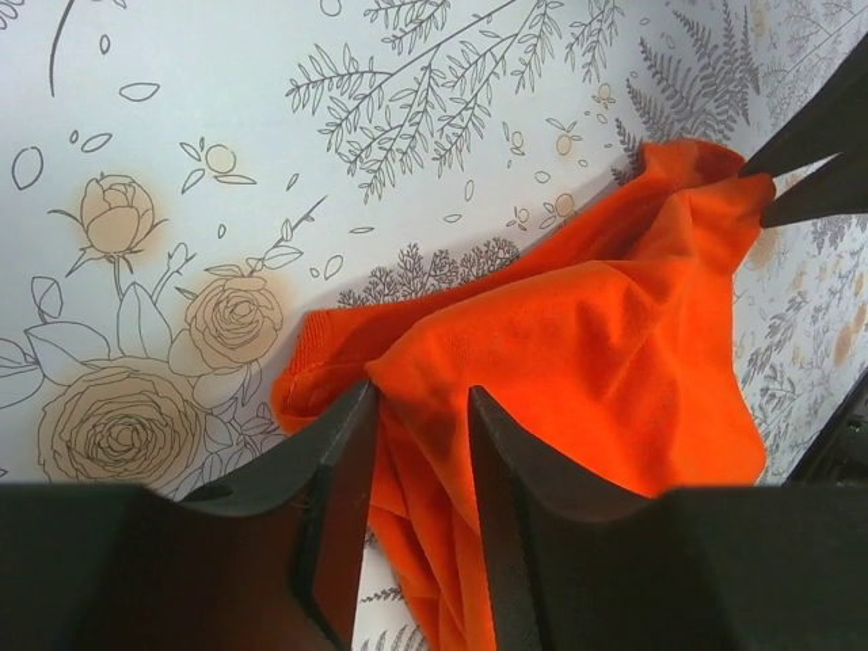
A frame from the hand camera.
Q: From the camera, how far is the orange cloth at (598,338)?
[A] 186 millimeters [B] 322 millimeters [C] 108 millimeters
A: [A]
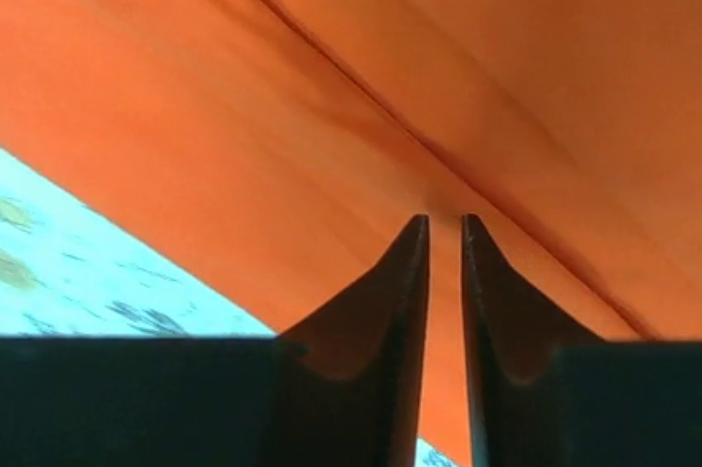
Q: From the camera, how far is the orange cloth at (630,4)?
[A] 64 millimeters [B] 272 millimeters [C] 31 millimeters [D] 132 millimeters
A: [D]
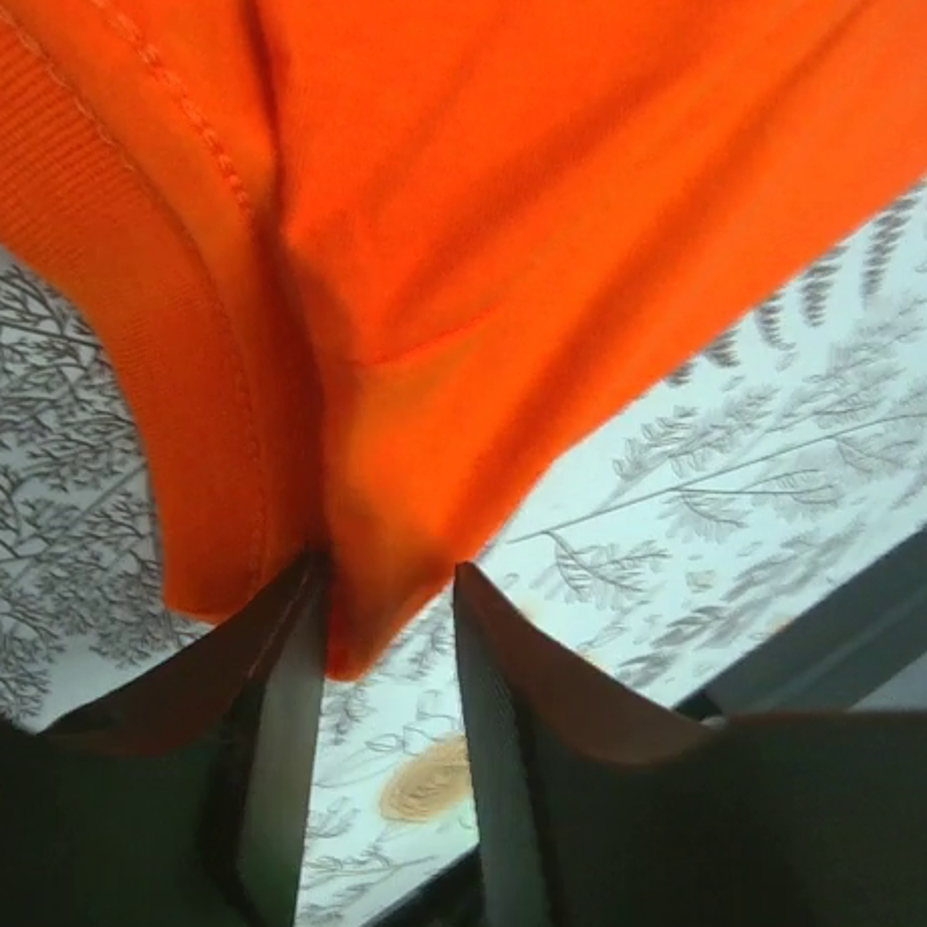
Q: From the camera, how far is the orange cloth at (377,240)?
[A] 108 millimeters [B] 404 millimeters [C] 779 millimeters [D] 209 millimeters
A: [A]
